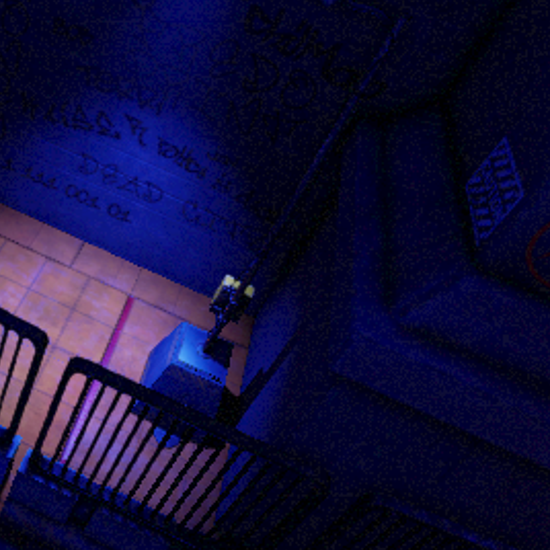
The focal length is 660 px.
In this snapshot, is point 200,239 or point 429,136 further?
point 200,239

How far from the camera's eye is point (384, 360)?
5.65m

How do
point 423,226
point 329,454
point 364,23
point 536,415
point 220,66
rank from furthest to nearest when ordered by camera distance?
1. point 220,66
2. point 364,23
3. point 329,454
4. point 423,226
5. point 536,415

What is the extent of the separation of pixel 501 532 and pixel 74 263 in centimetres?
616

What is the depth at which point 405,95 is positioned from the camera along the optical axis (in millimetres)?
8042

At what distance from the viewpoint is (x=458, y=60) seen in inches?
303

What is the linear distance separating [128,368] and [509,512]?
4583mm

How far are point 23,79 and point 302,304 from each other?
479cm

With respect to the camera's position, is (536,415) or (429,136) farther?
(429,136)

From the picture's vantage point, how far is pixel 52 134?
895 centimetres

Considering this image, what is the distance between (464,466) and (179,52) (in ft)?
17.4

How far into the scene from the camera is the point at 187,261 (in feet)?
33.6

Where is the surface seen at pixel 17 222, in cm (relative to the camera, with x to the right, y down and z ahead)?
(-405, -79, 986)

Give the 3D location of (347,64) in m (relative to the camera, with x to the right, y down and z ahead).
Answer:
(0.85, -2.51, 7.84)

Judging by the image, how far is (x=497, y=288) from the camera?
5886mm

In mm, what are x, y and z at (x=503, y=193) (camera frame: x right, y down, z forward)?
(1774, -710, 5796)

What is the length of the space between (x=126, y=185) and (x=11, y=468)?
4086 millimetres

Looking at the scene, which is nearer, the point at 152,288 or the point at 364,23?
the point at 364,23

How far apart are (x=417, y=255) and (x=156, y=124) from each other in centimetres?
412

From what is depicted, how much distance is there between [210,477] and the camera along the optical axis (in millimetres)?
8737

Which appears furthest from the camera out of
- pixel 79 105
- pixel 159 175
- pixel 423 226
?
pixel 159 175

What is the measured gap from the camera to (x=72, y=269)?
32.1ft

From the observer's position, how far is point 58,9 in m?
7.64
